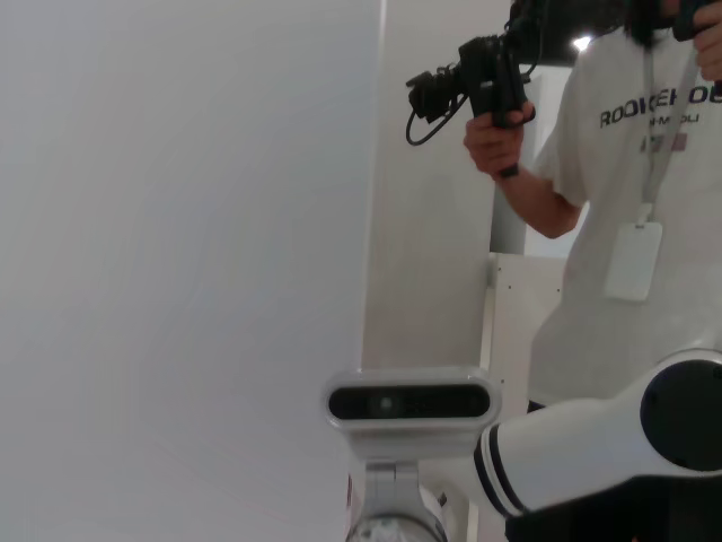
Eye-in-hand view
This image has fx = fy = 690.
Prompt: If I'm looking through this camera, how far away is the person at <616, 202>? Reply in plain English.
Response: The camera is separated from the person at <616, 202> by 97.6 centimeters.

Prompt: If I'm looking through this camera, how far away is pixel <165, 150>? Reply in plain English.
Response: The camera is separated from pixel <165, 150> by 69.3 centimeters.

Prompt: If I'm looking through this camera, how far away is pixel <436, 326>? Reply in plain English.
Response: The camera is separated from pixel <436, 326> by 179.4 centimeters.

Prompt: If I'm looking through this camera, how far away is pixel <483, 279>? Reply in plain English.
Response: The camera is separated from pixel <483, 279> by 179.7 centimeters.

Prompt: If I'm looking through this camera, how far away is pixel <539, 212>? Reply in plain English.
Response: The camera is separated from pixel <539, 212> by 110.6 centimeters.

Prompt: If I'm looking through this camera, how far away is pixel <77, 71>? Reply in plain English.
Response: The camera is separated from pixel <77, 71> by 68.9 centimeters.

